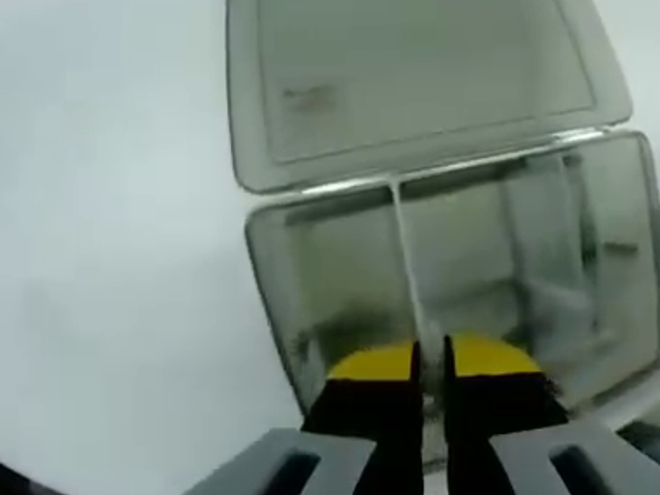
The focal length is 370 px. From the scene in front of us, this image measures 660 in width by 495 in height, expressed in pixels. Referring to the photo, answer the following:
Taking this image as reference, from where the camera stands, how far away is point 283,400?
0.579 feet

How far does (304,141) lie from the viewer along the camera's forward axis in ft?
0.443

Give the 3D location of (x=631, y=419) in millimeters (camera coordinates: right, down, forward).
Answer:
(188, 133, 170)

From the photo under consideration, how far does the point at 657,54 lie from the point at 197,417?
1.161 ft

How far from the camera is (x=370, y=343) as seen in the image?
0.553ft

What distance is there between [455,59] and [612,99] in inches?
3.19

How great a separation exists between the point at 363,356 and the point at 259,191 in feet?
0.214

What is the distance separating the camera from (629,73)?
14.4 centimetres

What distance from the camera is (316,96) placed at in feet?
0.446

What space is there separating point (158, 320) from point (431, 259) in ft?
0.463

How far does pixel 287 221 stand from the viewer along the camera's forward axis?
0.164 meters

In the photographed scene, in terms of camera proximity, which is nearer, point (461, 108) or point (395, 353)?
point (395, 353)

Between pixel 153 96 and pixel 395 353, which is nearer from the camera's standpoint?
pixel 395 353

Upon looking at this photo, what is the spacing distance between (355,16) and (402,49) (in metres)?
0.026

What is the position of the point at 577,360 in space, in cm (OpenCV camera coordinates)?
(12.7, 6.8, 16.1)

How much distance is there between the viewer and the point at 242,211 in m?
0.166

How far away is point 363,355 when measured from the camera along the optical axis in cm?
10.4

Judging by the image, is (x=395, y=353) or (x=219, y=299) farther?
(x=219, y=299)

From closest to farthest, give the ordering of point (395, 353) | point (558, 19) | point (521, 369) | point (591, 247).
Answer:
point (521, 369) → point (395, 353) → point (558, 19) → point (591, 247)

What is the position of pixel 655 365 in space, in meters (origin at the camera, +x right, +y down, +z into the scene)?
(0.144, 0.067, 0.118)

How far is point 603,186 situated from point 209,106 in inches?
7.81

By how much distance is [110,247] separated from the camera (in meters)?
0.173

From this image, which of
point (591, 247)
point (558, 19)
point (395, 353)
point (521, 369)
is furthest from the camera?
point (591, 247)
